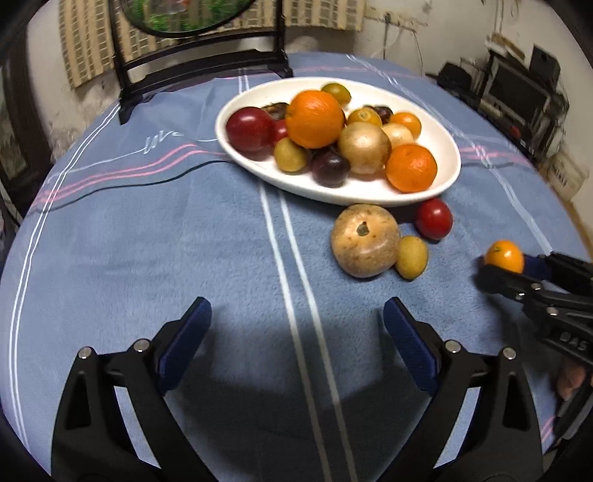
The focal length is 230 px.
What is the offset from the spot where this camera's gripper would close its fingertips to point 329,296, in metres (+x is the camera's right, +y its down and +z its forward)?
(0.020, 0.001, 0.000)

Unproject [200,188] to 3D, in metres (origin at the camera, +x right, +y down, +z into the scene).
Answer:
(-0.082, -0.040, 0.179)

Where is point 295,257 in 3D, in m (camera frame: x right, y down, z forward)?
(-0.001, 0.014, 0.146)

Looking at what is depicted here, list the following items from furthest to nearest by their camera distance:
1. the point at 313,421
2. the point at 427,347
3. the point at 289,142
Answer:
the point at 289,142 → the point at 313,421 → the point at 427,347

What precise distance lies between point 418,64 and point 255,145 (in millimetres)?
1408

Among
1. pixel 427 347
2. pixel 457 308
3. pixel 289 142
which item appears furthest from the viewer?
pixel 289 142

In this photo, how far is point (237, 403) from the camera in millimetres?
93

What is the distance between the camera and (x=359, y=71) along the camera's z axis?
39.8cm

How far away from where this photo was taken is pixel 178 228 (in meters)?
0.156

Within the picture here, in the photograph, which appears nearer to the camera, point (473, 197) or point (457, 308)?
point (457, 308)

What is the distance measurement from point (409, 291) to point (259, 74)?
0.497 metres

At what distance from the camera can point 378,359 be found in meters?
0.108

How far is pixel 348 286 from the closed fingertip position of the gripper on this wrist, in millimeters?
33

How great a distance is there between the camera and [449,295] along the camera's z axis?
12.8 cm

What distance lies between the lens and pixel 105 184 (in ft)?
0.600

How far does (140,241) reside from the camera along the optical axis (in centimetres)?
14.8

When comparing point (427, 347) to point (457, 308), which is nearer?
point (427, 347)

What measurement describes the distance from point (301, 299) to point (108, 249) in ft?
0.531

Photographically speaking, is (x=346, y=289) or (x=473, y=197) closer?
(x=346, y=289)

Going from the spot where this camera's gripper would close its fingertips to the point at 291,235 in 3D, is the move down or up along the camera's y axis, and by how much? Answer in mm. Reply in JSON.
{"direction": "up", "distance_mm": 35}

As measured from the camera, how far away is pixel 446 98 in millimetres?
369

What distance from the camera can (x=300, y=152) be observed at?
0.169 m

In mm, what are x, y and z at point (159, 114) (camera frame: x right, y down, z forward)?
(-221, -194, 280)

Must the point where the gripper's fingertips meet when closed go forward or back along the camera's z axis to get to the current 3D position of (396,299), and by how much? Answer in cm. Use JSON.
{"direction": "back", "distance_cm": 2.5}

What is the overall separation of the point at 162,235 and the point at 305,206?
111 mm

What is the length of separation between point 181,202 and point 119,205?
0.240 ft

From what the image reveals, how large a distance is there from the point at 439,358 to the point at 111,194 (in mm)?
282
